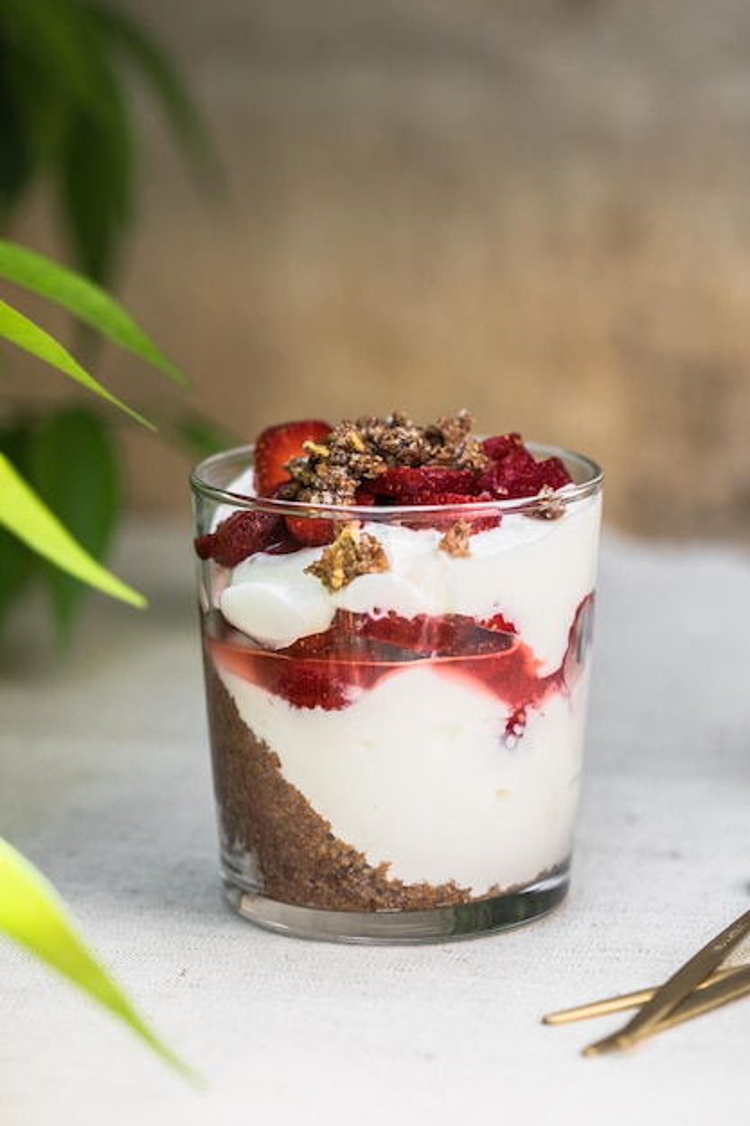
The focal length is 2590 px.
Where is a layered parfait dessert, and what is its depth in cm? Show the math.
Position in the image: (394, 664)
Edges: (394, 416), (398, 912)
Span in pixels = sqrt((398 - 394)^2 + (912 - 416)^2) = 496 px
Actual span ≈ 10.2 cm
Distance = focal length * actual span / span in pixels = 2590 * 10.2 / 496 = 53.3 cm
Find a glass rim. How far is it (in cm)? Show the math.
Position in the image: (394, 509)
Edges: (196, 491), (599, 491)
Span in pixels = 599 - 196 = 403 px
Actual span ≈ 8.3 cm
Distance = focal length * actual span / span in pixels = 2590 * 8.3 / 403 = 53.3 cm
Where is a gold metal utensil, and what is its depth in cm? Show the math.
Position in the image: (626, 1000)
Edges: (542, 1022), (749, 968)
Span in pixels = sqrt((749 - 542)^2 + (1022 - 968)^2) = 214 px
Actual span ≈ 4.2 cm
Distance = focal length * actual span / span in pixels = 2590 * 4.2 / 214 = 50.8 cm
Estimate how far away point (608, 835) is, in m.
0.610
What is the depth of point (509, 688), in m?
0.530
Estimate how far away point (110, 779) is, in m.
0.649
